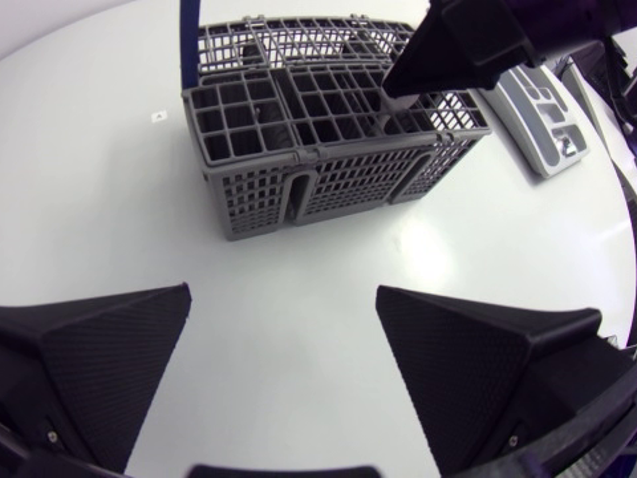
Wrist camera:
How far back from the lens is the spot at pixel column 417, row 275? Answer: 27.7 cm from the camera.
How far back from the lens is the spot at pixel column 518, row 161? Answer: 37.6 cm from the camera.
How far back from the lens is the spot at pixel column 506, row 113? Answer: 37.7 cm from the camera.
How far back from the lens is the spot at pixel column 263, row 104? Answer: 16.3 cm from the camera.
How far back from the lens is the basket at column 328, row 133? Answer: 17.4 cm from the camera.
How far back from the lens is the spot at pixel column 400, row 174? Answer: 23.3 cm from the camera.
